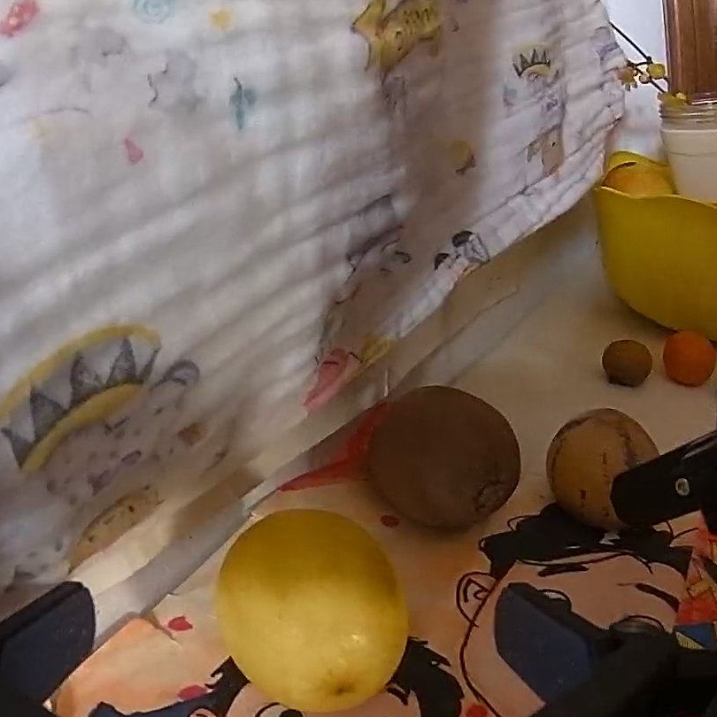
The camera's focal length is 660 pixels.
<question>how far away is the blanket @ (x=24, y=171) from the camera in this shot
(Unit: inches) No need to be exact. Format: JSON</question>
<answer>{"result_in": 4}</answer>
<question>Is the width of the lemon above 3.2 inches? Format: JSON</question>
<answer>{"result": false}</answer>
